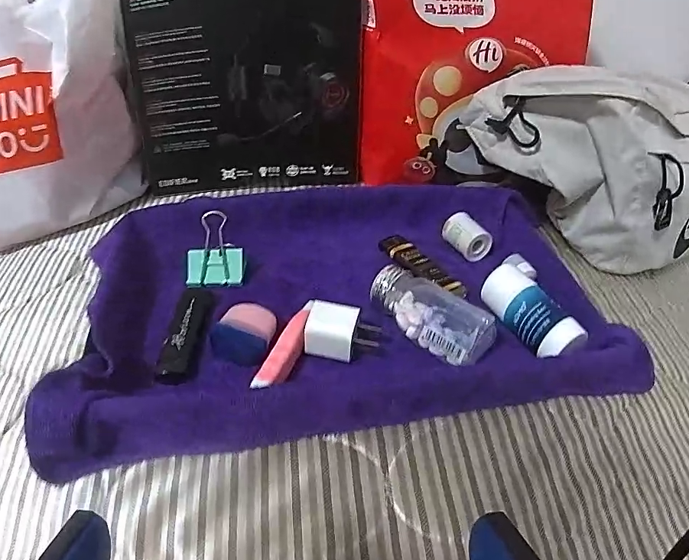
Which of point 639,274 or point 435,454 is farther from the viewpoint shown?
point 639,274

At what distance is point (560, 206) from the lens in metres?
0.40

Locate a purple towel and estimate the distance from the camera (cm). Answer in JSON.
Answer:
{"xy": [344, 406], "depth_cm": 23.3}

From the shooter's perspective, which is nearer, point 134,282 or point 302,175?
point 134,282

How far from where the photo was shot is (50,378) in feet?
0.68

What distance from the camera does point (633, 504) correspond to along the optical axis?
214 millimetres

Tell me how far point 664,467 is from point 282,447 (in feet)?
0.80

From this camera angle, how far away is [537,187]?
442 millimetres

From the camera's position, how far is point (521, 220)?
380mm

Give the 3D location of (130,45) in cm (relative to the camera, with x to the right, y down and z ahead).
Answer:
(-18.0, -22.4, 35.8)

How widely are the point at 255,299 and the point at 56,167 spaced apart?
224 mm

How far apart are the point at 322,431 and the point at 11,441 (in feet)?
0.65

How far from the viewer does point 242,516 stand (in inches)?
8.08

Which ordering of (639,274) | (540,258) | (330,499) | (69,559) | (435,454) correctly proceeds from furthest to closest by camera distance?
(639,274) → (540,258) → (435,454) → (330,499) → (69,559)

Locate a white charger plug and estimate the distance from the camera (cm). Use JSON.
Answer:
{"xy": [334, 330], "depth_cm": 27.2}

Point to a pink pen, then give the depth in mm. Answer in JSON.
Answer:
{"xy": [283, 349], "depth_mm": 271}

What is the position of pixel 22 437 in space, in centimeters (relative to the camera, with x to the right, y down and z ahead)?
(-19.9, 8.9, 22.9)

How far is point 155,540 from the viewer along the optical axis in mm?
190

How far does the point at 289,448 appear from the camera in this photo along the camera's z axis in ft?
0.78

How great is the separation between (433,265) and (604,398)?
0.515 feet

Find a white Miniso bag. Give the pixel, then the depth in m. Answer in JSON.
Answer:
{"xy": [23, 108], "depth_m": 0.305}

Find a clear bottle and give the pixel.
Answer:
(432, 314)

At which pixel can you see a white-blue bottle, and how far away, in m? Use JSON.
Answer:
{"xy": [533, 310], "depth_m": 0.285}
